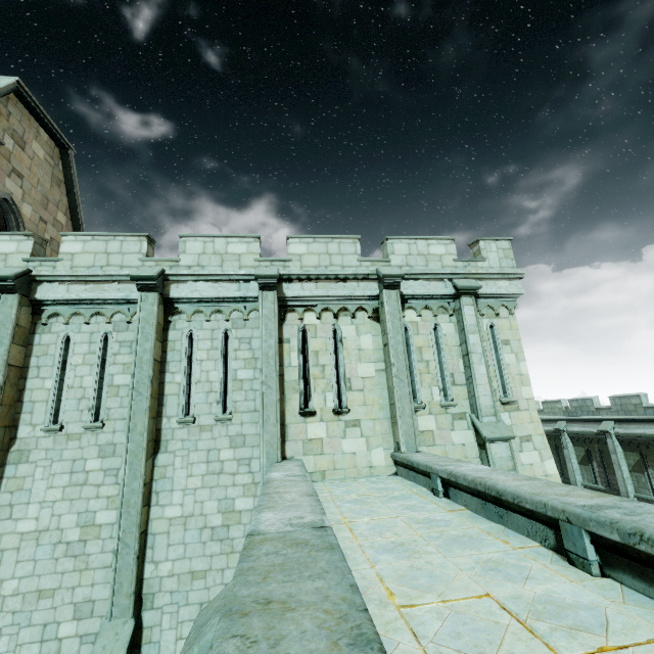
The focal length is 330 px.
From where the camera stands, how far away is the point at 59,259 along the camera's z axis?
30.1 ft

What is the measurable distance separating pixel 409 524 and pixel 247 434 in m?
5.12

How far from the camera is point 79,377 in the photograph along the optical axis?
8633mm

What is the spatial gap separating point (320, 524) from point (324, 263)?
7.97 m

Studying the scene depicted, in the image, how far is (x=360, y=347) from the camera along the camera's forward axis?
984 centimetres

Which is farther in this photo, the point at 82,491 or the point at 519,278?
the point at 519,278

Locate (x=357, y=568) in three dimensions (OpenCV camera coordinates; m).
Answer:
(0.33, 2.66, 3.60)

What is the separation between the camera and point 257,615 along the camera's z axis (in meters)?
1.80

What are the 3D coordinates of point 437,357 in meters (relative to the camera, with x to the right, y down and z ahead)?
(3.52, 0.96, 10.37)

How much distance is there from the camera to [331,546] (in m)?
2.70

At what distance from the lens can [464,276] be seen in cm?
1058

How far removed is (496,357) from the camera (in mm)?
10492

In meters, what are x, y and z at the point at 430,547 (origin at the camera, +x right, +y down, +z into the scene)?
(1.28, 2.72, 4.04)

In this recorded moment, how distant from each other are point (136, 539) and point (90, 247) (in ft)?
25.4

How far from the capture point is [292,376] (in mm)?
9359

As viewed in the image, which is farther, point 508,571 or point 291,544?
point 508,571

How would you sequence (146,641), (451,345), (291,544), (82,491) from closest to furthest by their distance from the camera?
(291,544) → (146,641) → (82,491) → (451,345)

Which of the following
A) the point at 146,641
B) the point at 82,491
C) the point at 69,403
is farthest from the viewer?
the point at 69,403

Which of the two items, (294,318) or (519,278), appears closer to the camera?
(294,318)

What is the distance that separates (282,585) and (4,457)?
963cm

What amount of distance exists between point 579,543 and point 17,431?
11.3 meters

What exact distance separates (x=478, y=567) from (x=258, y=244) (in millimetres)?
9157

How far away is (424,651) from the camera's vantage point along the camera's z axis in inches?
90.4
